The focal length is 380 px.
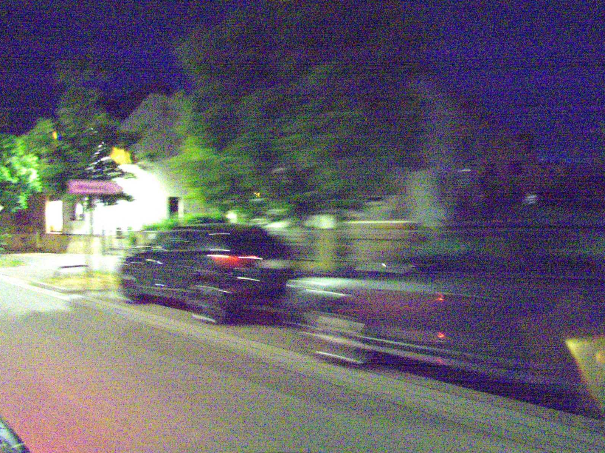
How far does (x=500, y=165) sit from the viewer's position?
1455 inches

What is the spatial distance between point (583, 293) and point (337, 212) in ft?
32.8

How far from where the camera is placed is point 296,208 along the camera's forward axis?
12.1 metres

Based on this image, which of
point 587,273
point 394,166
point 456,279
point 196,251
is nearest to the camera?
point 587,273

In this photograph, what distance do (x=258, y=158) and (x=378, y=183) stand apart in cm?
321

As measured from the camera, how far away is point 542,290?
2.84 meters

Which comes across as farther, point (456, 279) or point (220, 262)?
point (220, 262)

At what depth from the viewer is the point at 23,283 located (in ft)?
35.2

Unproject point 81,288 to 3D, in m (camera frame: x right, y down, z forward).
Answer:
(-5.43, 1.48, 9.04)

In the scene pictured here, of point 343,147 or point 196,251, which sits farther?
point 343,147

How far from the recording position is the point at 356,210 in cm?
1282

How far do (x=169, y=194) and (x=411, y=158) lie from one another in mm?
15532

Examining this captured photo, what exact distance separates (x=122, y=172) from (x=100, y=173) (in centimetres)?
57

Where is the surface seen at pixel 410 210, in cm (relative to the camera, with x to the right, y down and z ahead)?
(392, -58, 1390)

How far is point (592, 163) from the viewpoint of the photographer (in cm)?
740

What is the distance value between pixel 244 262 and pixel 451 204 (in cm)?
1386

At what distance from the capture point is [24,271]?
1373 centimetres

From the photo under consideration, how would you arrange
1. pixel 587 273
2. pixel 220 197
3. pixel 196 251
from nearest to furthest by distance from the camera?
pixel 587 273 → pixel 196 251 → pixel 220 197

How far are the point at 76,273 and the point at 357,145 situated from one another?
10.7 meters

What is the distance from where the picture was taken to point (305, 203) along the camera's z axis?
12.0 m

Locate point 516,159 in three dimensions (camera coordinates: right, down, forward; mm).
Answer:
(19981, -6132, 36224)

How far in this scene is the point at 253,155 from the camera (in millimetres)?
9146
